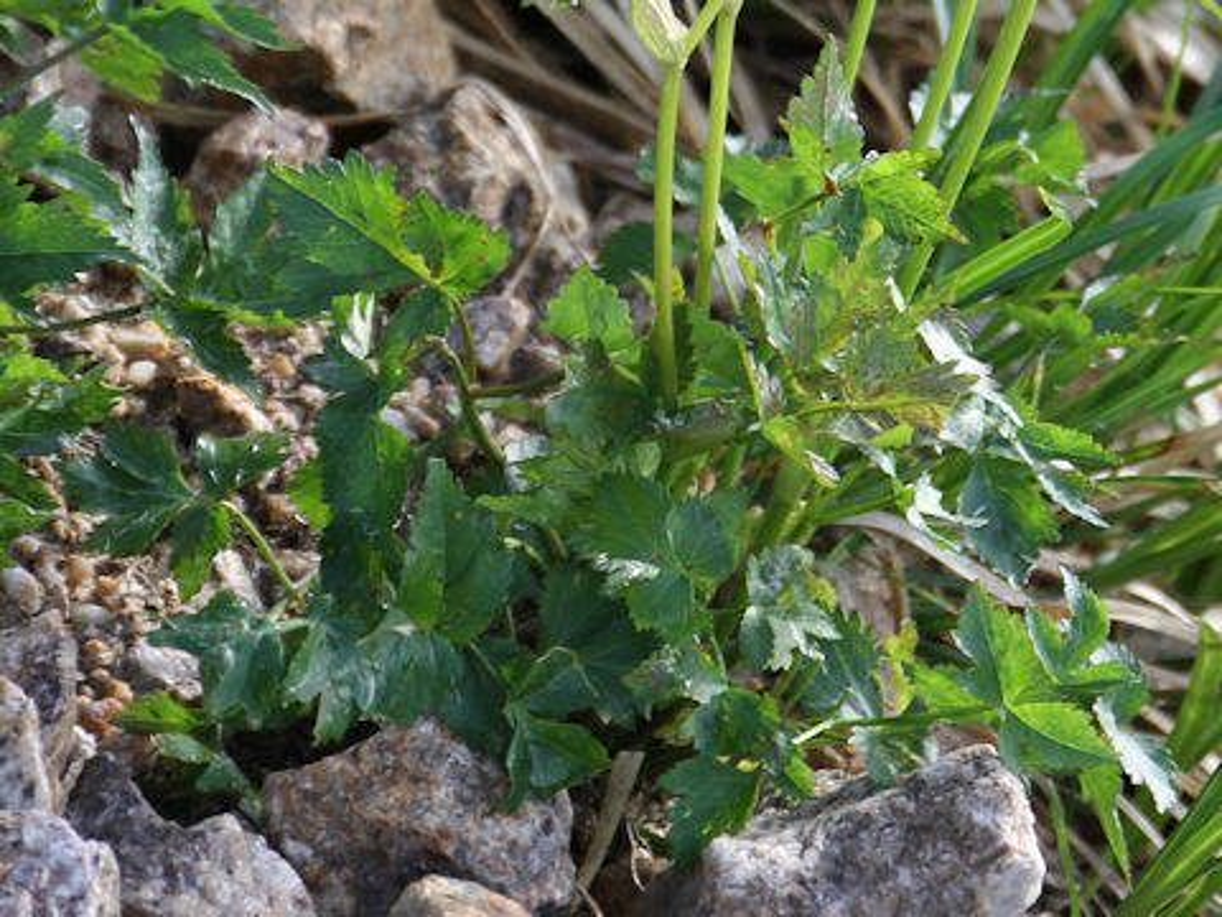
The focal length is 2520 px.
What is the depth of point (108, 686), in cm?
67.9
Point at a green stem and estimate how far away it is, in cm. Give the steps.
Position in the image: (665, 238)
Endpoints: (665, 408), (668, 64)
Apparent size = √((668 - 665)² + (408 - 64)²) = 344 px
Actual size ≈ 8.9 cm
Distance from the camera = focal length × actual size / apparent size = 2520 × 8.9 / 344 = 65.2 cm
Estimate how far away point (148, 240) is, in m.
0.661
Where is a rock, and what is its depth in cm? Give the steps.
Position in the image: (492, 184)
Endpoints: (423, 110), (576, 268)
Apparent size = √((576 - 423)² + (268 - 110)²) = 220 px
Actual size ≈ 7.3 cm
Distance from the camera = focal length × actual size / apparent size = 2520 × 7.3 / 220 = 83.6 cm
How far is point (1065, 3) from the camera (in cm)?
105.3
